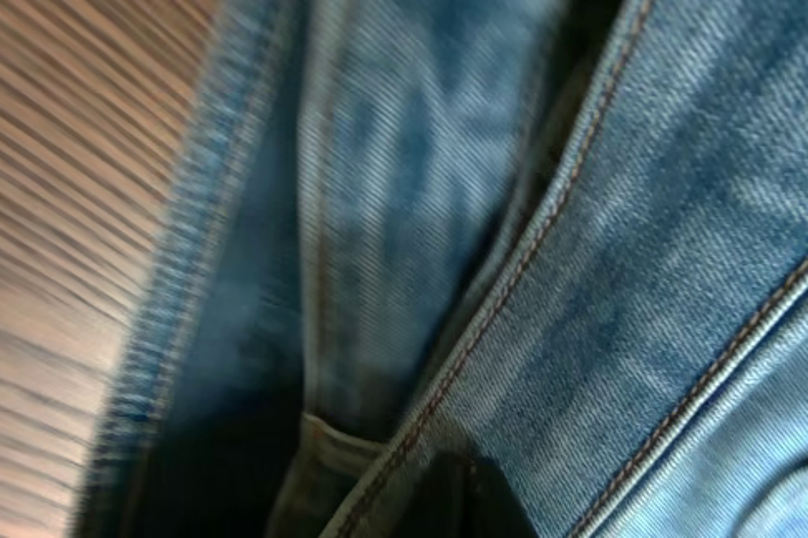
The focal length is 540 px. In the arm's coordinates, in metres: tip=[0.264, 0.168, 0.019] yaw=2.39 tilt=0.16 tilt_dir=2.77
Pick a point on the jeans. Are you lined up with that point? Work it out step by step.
Jeans: pixel (583, 234)
Spot straight below the gripper: (447, 399)
Offset right in the image ≈ 0.029 m
Offset up in the image ≈ 0.035 m
Image right, in the arm's axes = (cos(yaw), sin(yaw)) = (cos(2.39), sin(2.39)) = (-0.731, 0.683)
Image up, in the arm's axes = (-sin(yaw), cos(yaw)) = (-0.683, -0.731)
Move = offset right × image right + offset up × image up = 0.029 × (-0.731, 0.683) + 0.035 × (-0.683, -0.731) = (-0.045, -0.006) m
Target = tip + move = (0.264, 0.168) + (-0.045, -0.006) = (0.219, 0.162) m
Length of the move = √((-0.045)² + (-0.006)²) = 0.045 m
Lined up (within 0.02 m)? 0.045 ≥ 0.02, so no
